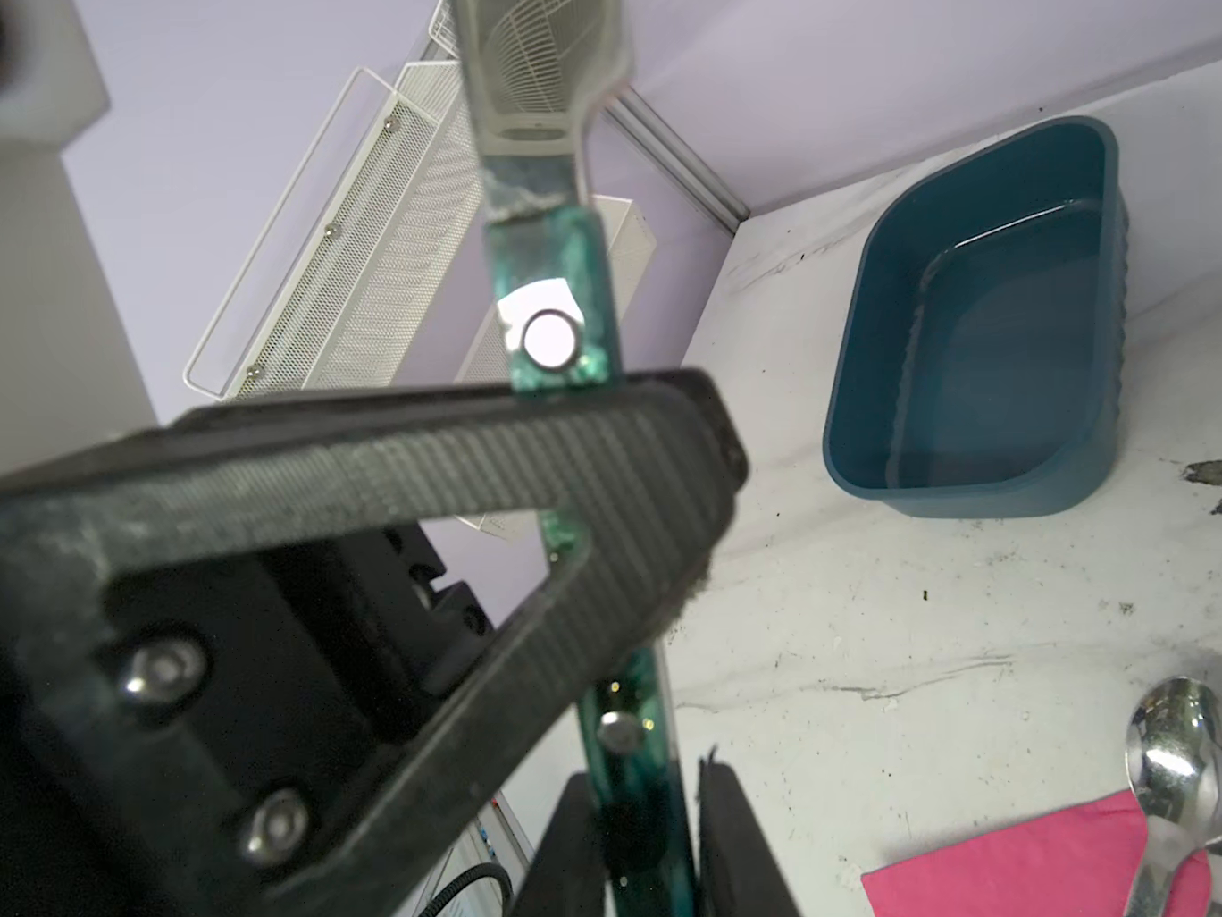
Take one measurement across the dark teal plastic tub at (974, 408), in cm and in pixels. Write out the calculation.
Actual span ≈ 17.6 cm
Edge pixels: (850, 308), (1123, 323)
Span in pixels = sqrt((1123 - 850)^2 + (323 - 308)^2) = 273 px
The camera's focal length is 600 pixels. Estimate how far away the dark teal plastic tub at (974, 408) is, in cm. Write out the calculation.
Depth = focal length * actual span / span in pixels = 600 * 17.6 / 273 = 38.7 cm
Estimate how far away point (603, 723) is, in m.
0.08
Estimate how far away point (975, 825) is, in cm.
31.7
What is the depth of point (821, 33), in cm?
54.1
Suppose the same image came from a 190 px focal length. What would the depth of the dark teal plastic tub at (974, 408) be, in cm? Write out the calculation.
Depth = focal length * actual span / span in pixels = 190 * 17.6 / 273 = 12.2 cm
